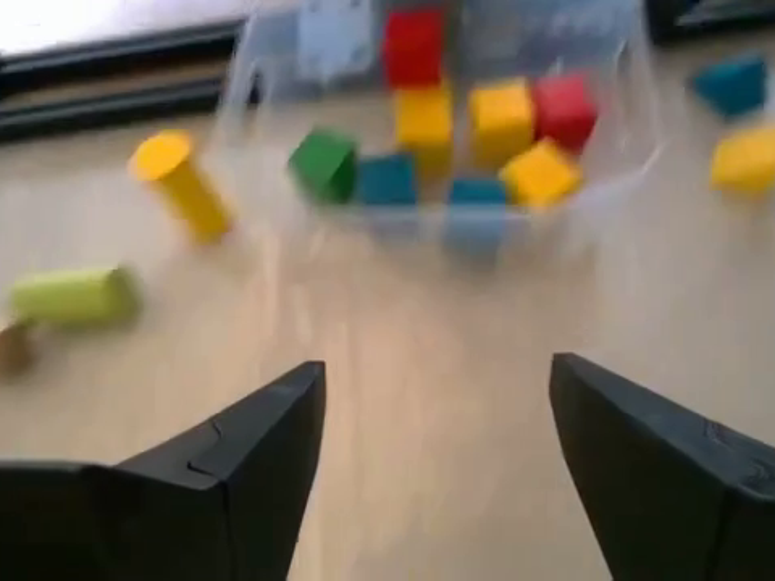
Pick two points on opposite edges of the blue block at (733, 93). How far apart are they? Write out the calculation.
Physical size ≈ 3.3 cm
Opposite edges: (723, 60), (741, 115)
Apparent size = √((741 - 723)² + (115 - 60)²) = 58 px
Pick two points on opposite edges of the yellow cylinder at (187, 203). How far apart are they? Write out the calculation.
Physical size ≈ 6.6 cm
Opposite edges: (153, 136), (207, 243)
Apparent size = √((207 - 153)² + (243 - 136)²) = 120 px
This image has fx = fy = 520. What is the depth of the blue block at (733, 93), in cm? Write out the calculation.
Depth = focal length · physical size / apparent size = 520 · 3.3 / 58 = 29.6 cm
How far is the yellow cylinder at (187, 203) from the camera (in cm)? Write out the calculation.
Depth = focal length · physical size / apparent size = 520 · 6.6 / 120 = 28.6 cm
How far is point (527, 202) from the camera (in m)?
0.25
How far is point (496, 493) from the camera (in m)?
0.23
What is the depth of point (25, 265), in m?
0.32
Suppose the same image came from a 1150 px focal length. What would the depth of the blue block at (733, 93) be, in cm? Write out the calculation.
Depth = focal length · physical size / apparent size = 1150 · 3.3 / 58 = 65.4 cm
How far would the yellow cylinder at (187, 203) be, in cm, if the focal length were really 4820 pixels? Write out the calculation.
Depth = focal length · physical size / apparent size = 4820 · 6.6 / 120 = 265.1 cm
